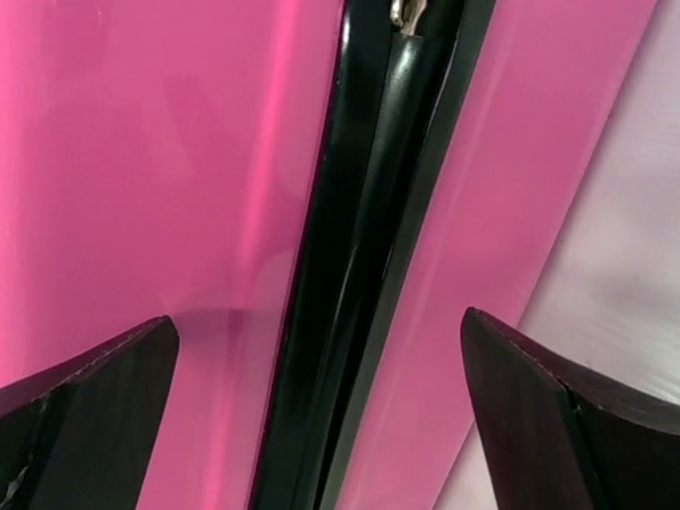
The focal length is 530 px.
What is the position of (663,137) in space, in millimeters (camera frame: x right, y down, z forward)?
(123, -44, 200)

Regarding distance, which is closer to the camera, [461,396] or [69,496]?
[69,496]

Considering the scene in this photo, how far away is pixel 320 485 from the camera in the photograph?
0.19 meters

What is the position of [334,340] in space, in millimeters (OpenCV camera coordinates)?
(-2, 26, 165)

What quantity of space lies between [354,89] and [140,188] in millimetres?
60

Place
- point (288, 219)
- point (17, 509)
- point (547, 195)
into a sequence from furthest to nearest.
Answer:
point (547, 195) → point (288, 219) → point (17, 509)

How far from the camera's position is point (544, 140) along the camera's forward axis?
18.4 centimetres

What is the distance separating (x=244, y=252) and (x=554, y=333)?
0.496ft

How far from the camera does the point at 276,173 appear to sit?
14.3cm

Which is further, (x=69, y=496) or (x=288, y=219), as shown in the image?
(x=288, y=219)

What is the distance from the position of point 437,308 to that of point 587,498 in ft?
0.38

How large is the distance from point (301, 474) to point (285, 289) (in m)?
0.07

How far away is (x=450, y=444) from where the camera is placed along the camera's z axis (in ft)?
0.81

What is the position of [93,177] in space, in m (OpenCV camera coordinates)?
(-0.058, -0.018, 0.124)

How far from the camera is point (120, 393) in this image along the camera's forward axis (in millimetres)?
111

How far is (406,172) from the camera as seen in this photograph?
15.0 centimetres

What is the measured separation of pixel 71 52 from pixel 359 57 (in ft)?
0.22

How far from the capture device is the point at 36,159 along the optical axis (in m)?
0.12

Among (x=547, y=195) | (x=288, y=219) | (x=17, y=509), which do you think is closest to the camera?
(x=17, y=509)

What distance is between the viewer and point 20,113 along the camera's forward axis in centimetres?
11.3

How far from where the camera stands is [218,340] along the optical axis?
0.16 meters

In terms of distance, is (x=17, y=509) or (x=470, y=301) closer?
(x=17, y=509)

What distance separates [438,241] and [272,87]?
0.248 feet
